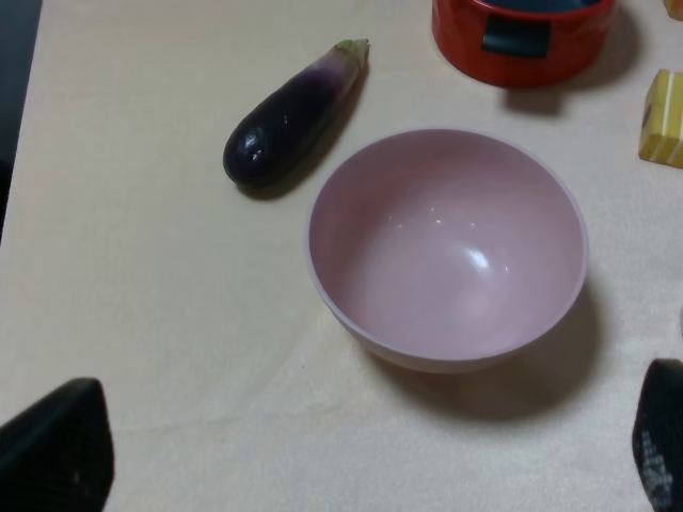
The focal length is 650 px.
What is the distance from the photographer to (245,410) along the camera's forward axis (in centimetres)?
37.1

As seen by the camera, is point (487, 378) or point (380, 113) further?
point (380, 113)

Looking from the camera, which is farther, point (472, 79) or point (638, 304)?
point (472, 79)

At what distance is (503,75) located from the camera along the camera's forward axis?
48.9 centimetres

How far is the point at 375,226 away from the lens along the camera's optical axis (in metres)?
0.404

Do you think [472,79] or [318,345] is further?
[472,79]

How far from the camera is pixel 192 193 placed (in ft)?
1.495

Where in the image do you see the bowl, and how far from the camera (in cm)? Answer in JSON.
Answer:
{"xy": [448, 249], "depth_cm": 40.8}

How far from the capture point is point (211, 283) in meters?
0.416

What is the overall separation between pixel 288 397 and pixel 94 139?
25.4cm

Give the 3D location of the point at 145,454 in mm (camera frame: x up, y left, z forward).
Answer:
(-111, 107, 359)

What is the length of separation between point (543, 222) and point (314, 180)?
163 mm

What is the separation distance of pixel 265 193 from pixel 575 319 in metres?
0.219

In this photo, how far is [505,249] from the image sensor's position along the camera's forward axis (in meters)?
0.396

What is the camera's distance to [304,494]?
0.345m

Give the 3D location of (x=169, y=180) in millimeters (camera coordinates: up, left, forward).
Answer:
(51, 121, 463)

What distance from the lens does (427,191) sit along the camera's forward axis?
40.6 centimetres

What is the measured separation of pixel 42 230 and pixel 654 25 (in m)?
0.494
